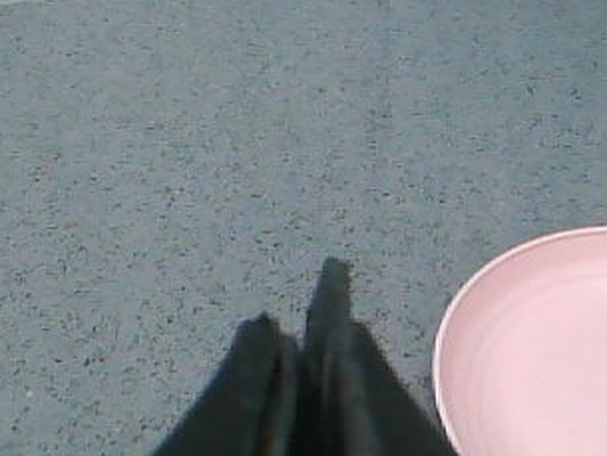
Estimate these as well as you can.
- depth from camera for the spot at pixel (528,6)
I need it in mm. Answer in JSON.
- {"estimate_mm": 707}
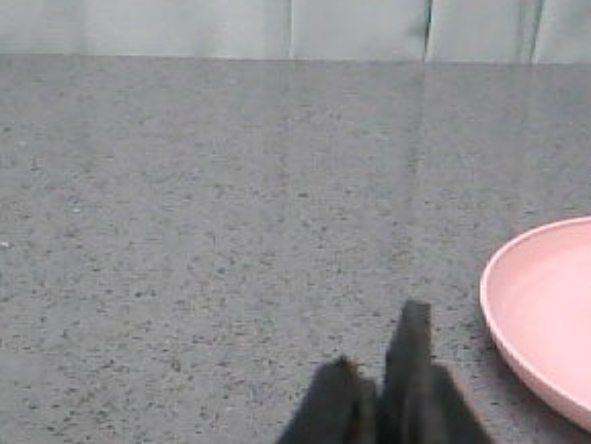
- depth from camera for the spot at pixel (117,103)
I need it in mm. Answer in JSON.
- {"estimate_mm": 726}
